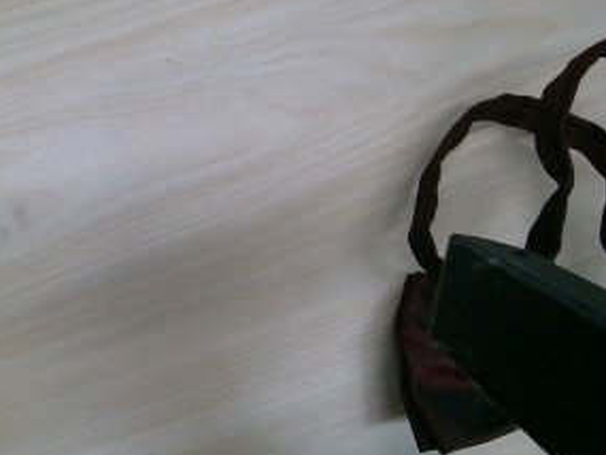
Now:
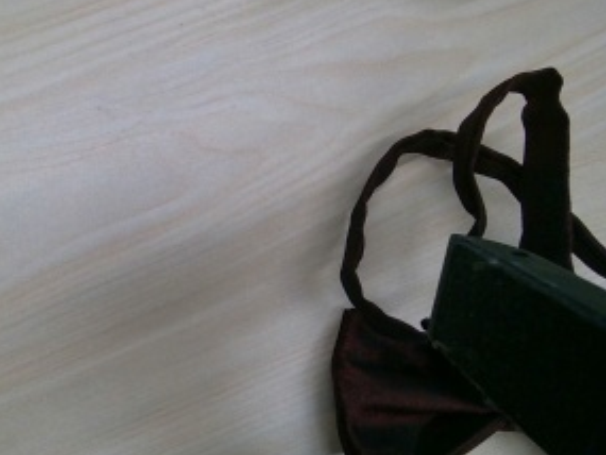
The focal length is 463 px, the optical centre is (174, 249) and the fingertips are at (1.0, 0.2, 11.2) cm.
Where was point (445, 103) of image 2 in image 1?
[522, 71]
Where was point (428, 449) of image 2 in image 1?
[496, 413]
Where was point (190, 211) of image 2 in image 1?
[255, 167]
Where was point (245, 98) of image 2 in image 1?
[316, 58]
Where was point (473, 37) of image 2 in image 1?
[555, 5]
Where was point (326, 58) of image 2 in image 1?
[400, 21]
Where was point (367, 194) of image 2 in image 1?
[437, 160]
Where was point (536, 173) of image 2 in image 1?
out of view
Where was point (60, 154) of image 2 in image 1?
[127, 103]
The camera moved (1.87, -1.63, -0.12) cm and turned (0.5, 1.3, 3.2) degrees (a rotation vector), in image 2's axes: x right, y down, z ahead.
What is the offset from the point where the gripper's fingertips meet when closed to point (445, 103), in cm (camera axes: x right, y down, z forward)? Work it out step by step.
Match in image 1: (522, 71)
Lens distortion: small
Without the rotation = (522, 71) rotated by (-0.5, -1.3, -3.2) degrees = (495, 60)
Shift in x = 495 - 445 = 50 px
Pixels from centre = 495 - 174 = 321 px
Depth = (focal length × move right - pixels from centre × move ahead) / shift = (463 × 1.87 - 321 × (-0.12)) / 50 = (865.81 - (-38.52)) / 50 = 904.33 / 50 = 18.1 cm
Right of the camera = (x - centre x) × depth / focal length = (445 - 174) × 18.1 / 463 = 10.6 cm
Down from the camera = (y - centre y) × depth / focal length = (103 - 249) × 18.1 / 463 = -5.7 cm
From the fingertips = (right, down, depth) - fingertips = (10.6, -5.7, 18.1) - (1.0, 0.2, 11.2) = (9.6, -5.9, 6.9) cm
Would the fingertips close on that exact spot? no
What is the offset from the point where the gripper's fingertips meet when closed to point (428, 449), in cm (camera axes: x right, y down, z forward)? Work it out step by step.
Match in image 1: (496, 413)
Lens distortion: small
Without the rotation = (496, 413) rotated by (-0.5, -1.3, -3.2) degrees = (490, 397)
Shift in x = 490 - 428 = 62 px
Pixels from centre = 490 - 174 = 316 px
Depth = (focal length × move right - pixels from centre × move ahead) / shift = (463 × 1.87 - 316 × (-0.12)) / 62 = (865.81 - (-37.92)) / 62 = 903.73 / 62 = 14.6 cm
Right of the camera = (x - centre x) × depth / focal length = (428 - 174) × 14.6 / 463 = 8.0 cm
Down from the camera = (y - centre y) × depth / focal length = (449 - 249) × 14.6 / 463 = 6.3 cm
From the fingertips = (right, down, depth) - fingertips = (8.0, 6.3, 14.6) - (1.0, 0.2, 11.2) = (7.0, 6.1, 3.4) cm
Would the fingertips close on that exact spot? no
